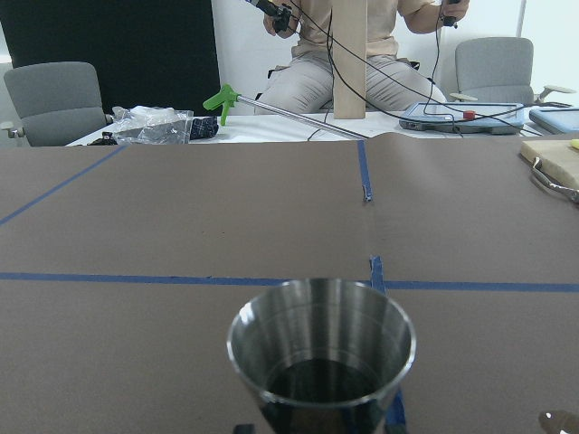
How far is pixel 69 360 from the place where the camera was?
26.9 centimetres

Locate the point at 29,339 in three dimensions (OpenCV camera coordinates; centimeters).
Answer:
(-18.0, 8.3, 29.0)

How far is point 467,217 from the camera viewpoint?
41.4 cm

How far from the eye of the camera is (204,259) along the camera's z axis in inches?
14.59

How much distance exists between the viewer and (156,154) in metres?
0.671

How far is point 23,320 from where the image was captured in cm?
31.0

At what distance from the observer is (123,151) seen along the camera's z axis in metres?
0.696

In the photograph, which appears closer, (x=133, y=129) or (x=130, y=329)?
(x=130, y=329)

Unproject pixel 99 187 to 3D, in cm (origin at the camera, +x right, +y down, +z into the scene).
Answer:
(-25.0, -4.2, 55.0)

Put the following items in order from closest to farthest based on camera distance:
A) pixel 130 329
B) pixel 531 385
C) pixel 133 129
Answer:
pixel 531 385, pixel 130 329, pixel 133 129

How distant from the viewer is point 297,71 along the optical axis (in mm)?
1517

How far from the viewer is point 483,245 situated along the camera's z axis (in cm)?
36.5

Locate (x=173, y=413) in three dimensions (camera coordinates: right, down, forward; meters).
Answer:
(-0.063, 0.105, 0.228)

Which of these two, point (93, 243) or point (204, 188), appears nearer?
point (93, 243)

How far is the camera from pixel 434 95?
1360mm

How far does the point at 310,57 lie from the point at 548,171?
1.256 m

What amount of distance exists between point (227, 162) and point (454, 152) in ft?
1.068

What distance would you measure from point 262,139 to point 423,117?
0.420 meters

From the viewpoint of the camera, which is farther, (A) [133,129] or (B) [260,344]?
(A) [133,129]

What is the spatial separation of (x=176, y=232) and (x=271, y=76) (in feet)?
4.057

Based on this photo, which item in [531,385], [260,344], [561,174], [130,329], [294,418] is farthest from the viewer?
[561,174]

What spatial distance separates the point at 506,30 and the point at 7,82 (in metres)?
2.576

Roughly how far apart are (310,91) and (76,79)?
1.397m
